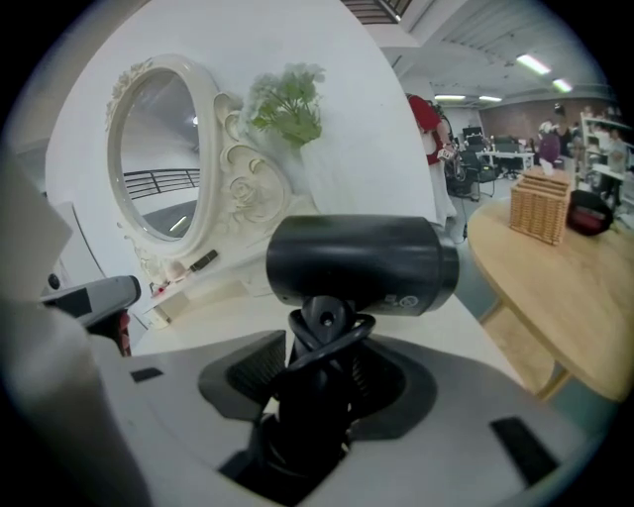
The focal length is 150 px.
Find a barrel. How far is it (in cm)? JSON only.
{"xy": [363, 262], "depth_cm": 8.7}
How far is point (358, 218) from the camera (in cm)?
9.9
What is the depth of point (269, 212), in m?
0.311
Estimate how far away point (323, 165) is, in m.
0.237
